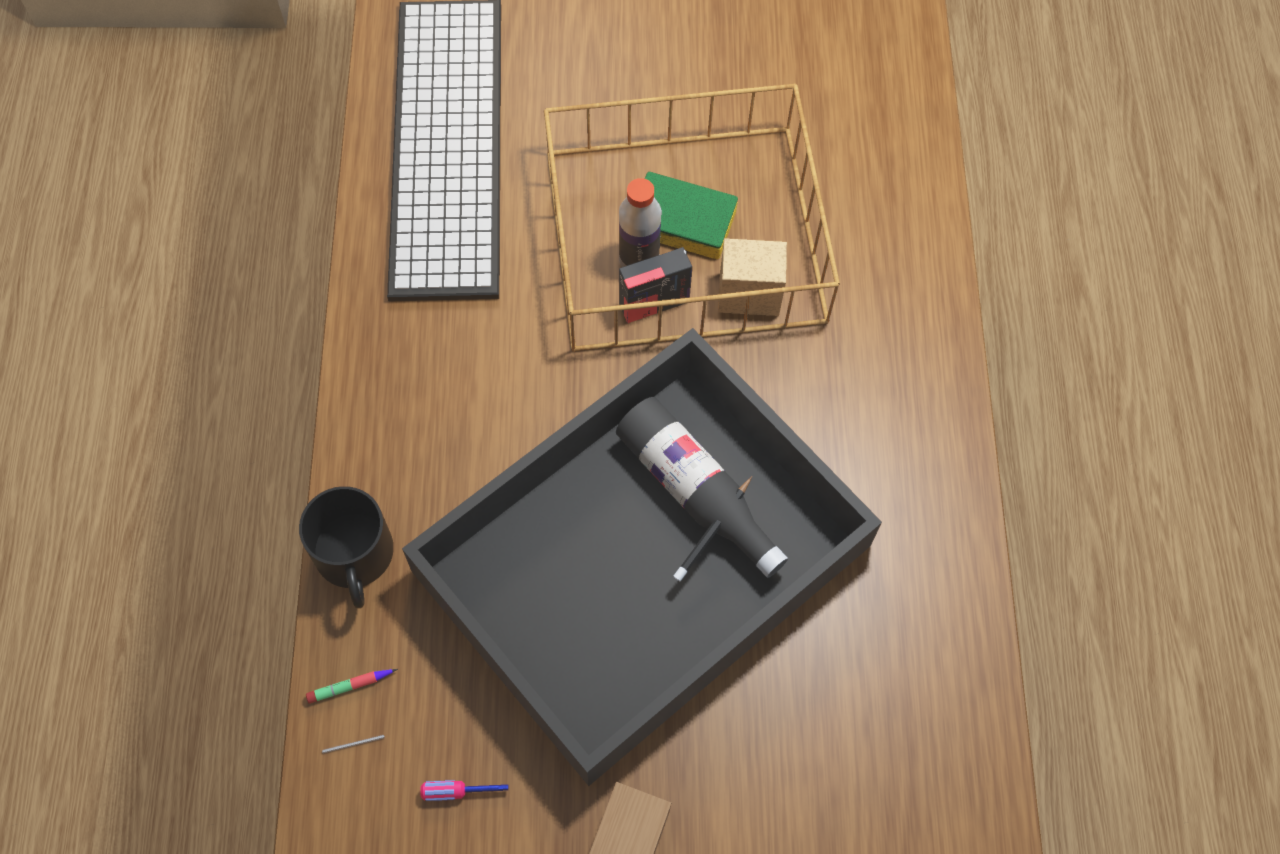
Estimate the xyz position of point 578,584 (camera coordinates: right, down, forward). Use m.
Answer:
(-0.066, 0.169, 1.556)

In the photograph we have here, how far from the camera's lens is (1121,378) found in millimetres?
2556

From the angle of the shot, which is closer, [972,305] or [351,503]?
[351,503]

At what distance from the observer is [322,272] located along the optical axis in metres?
2.624

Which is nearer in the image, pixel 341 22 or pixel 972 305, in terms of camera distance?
pixel 972 305

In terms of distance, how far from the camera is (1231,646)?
2.360m

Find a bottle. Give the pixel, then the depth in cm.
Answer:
[639,223], 161.7 cm

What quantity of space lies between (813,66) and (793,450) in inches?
22.31

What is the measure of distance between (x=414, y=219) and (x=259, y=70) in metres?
1.256

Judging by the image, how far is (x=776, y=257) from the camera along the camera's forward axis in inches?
64.45

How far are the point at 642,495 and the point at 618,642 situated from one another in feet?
0.554

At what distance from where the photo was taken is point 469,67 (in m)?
1.816

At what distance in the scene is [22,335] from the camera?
256.4 centimetres

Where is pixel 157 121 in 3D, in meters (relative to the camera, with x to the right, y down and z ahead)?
(-0.918, -0.581, 2.754)

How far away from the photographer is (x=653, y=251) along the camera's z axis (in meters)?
1.678

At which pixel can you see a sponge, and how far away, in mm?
[693, 215], 1714 mm

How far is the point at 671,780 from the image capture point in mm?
1475

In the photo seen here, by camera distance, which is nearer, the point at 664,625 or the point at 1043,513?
the point at 664,625

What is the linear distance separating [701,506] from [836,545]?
16.0 centimetres
